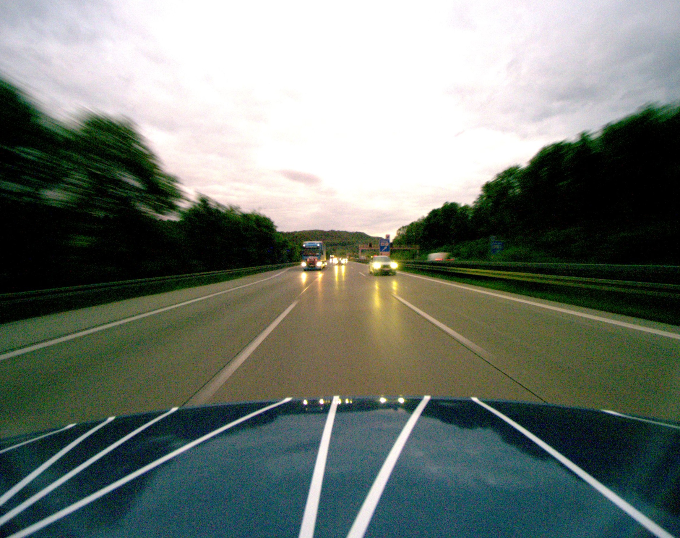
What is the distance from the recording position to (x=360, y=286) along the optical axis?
50.0 ft

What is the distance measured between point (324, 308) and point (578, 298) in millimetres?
8255

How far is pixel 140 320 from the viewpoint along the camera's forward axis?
7.68 meters

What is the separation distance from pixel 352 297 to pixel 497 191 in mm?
74047

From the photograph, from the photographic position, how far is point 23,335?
20.8 feet

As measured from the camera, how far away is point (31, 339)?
6.00m

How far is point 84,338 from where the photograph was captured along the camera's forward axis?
236 inches

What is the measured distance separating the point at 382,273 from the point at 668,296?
19.4 m

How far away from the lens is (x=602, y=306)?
7.74 meters

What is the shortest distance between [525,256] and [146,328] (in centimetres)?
1659

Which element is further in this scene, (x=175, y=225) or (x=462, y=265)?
(x=175, y=225)

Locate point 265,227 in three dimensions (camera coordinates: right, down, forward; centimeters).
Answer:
(-1369, -754, 4900)

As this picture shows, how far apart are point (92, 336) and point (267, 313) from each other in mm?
4048

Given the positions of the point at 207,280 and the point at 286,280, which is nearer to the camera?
the point at 207,280

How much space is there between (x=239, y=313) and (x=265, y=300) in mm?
2514

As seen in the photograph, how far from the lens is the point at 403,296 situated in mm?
10949

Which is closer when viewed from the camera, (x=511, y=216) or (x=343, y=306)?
(x=343, y=306)

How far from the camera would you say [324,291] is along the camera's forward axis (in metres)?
13.3

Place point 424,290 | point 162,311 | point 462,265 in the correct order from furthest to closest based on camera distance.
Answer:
1. point 462,265
2. point 424,290
3. point 162,311

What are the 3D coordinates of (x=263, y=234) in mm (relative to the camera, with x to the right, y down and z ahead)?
(-13338, -5882, 46185)

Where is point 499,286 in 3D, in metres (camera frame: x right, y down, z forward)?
(7.13, 0.77, 12.18)

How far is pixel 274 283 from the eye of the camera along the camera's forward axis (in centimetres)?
1863

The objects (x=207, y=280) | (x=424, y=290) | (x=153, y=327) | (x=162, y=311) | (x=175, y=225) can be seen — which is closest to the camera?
(x=153, y=327)
